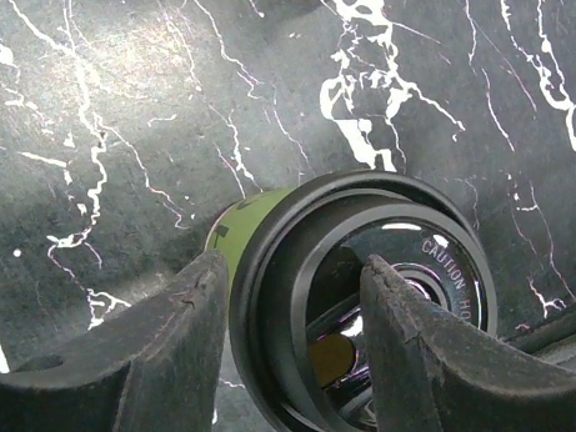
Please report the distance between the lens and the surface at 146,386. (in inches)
2.8 inches
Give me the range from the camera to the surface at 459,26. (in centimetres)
29.7 centimetres
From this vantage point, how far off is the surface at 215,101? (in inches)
10.0 inches
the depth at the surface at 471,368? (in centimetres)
7.1 centimetres
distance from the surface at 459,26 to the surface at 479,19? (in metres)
0.015 metres
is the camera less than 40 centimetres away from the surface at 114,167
yes
